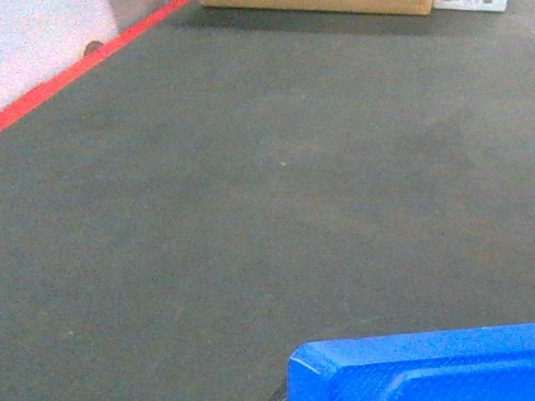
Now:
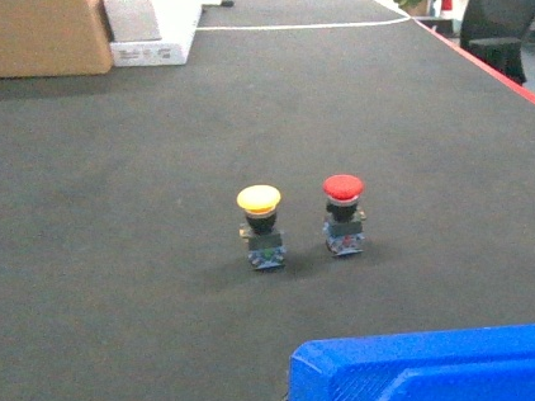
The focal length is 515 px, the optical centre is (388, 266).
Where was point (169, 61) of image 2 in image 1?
[489, 7]
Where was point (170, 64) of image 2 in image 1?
[489, 10]
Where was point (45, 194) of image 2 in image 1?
[402, 138]
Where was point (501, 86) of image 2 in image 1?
out of view
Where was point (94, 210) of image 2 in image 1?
[455, 163]
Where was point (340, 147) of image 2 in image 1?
out of view
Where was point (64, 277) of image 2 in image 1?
[445, 236]
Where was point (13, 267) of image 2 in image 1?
[392, 213]
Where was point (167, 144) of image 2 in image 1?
[511, 99]
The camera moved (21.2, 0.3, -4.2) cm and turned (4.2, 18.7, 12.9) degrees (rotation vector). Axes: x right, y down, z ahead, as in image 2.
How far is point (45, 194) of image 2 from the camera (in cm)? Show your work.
Match in image 1: (402, 138)
Lens distortion: small
Corrected for the turn = (402, 138) rotated by (-4.2, -18.7, -12.9) degrees = (205, 191)
Shift in x = 205 − 45 = 160 px
Pixels from centre = 205 − 388 = -183 px
Depth = (focal length × move right − pixels from centre × move ahead) ÷ shift = (515 × 21.2 − (-183) × (-4.2)) ÷ 160 = (10918 − 768.6) ÷ 160 = 10149.4 ÷ 160 = 63.4 cm
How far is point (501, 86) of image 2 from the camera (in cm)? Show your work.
Match in image 1: out of view, so can't triangulate
Estimated depth ≈ 101.0 cm
